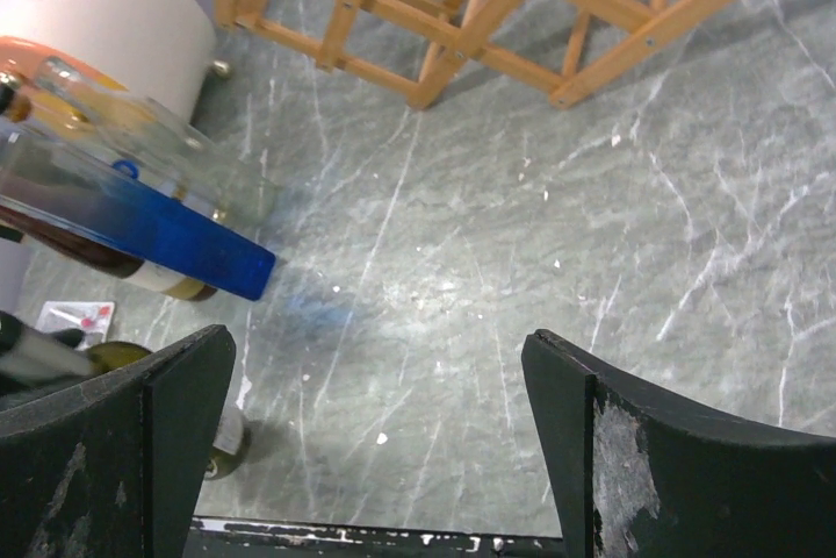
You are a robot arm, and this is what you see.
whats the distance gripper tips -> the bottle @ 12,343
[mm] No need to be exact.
213 mm
